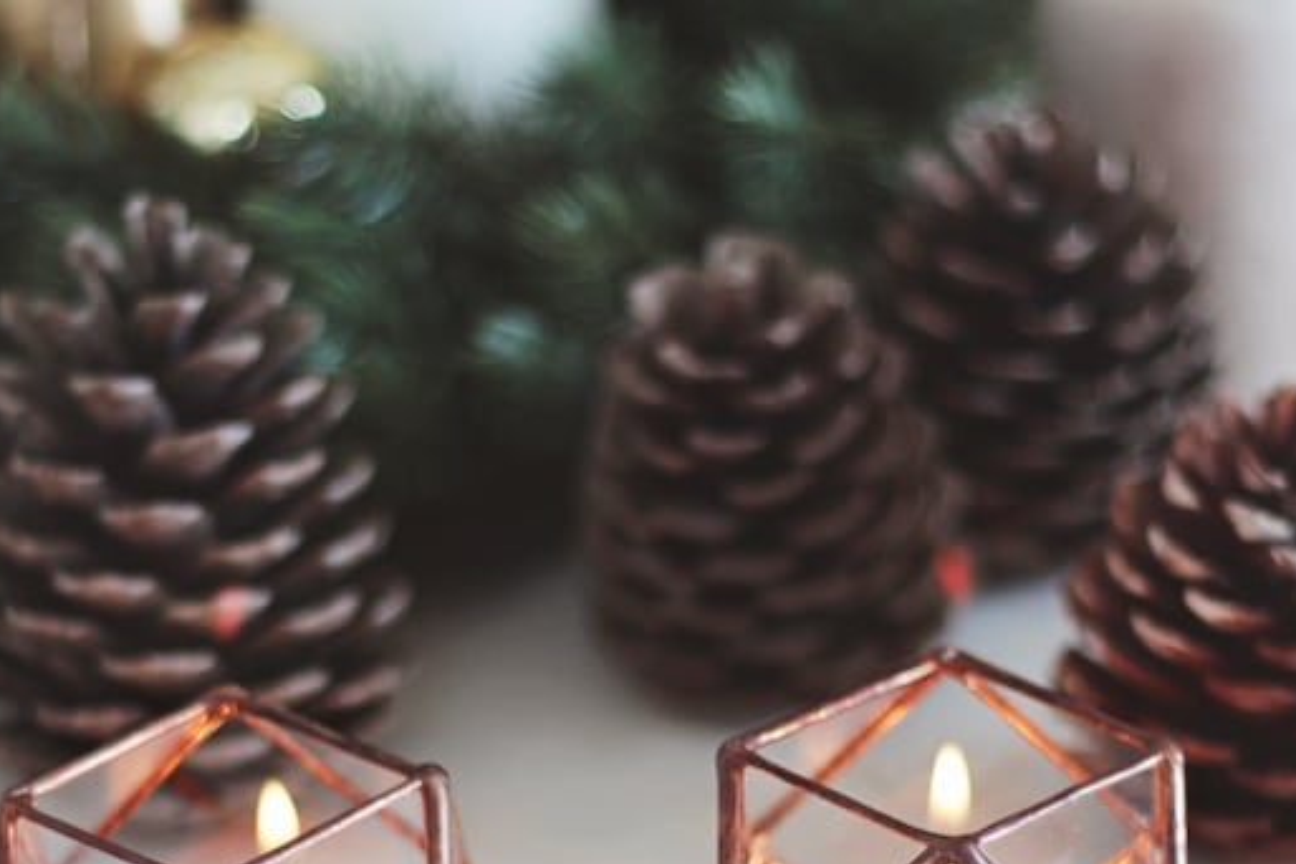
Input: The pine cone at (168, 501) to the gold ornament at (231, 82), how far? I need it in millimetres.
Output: Estimated: 114 millimeters.
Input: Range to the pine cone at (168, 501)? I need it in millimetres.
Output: Maybe 674 millimeters.
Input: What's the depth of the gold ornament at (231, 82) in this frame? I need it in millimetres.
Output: The gold ornament at (231, 82) sits about 748 millimeters away.
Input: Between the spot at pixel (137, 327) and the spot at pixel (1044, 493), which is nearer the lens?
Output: The spot at pixel (137, 327) is closest.
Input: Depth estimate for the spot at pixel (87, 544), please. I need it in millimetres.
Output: It's 676 millimeters away.
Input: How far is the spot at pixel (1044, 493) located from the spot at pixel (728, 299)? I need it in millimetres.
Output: 100 millimeters
